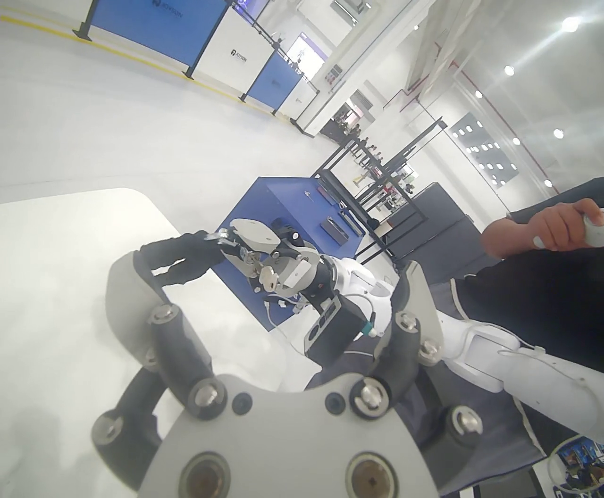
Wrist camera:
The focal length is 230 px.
depth at the point at (480, 64): 4.18 m
the point at (249, 167) distance from viewpoint: 2.70 m
straight-line distance the point at (225, 367) to the point at (266, 12): 6.43 m
more distant: the point at (266, 12) or the point at (225, 367): the point at (266, 12)
